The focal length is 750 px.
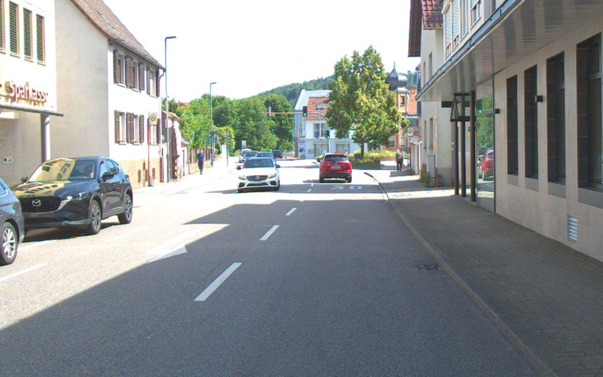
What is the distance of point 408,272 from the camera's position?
33.4ft

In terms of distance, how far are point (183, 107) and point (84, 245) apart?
4386 centimetres

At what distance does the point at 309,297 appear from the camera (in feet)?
27.1

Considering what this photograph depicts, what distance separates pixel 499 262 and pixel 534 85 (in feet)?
17.7

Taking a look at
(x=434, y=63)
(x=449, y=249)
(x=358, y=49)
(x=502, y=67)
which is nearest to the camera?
(x=449, y=249)

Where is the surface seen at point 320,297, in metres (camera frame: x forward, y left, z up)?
(8.33, -0.22, -1.14)

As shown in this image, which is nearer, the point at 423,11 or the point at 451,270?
the point at 451,270

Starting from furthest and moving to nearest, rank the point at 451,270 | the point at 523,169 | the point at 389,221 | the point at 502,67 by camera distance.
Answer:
the point at 389,221 > the point at 502,67 > the point at 523,169 > the point at 451,270

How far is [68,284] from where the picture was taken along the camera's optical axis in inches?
369

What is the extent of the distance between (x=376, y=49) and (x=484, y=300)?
6828 centimetres

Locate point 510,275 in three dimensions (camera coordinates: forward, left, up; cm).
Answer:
(911, -258, -102)

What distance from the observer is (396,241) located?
45.4 feet

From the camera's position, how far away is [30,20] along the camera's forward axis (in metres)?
24.1

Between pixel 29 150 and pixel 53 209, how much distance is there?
18.4 metres

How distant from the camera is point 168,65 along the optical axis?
44848mm

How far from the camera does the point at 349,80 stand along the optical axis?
73.5 meters

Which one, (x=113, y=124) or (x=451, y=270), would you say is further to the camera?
(x=113, y=124)

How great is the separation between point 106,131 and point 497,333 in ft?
95.2

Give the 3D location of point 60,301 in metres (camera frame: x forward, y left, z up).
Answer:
(8.30, 2.58, -1.16)

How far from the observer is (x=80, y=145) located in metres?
33.9

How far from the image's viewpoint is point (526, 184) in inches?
568

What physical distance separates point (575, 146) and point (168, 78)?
3636 centimetres
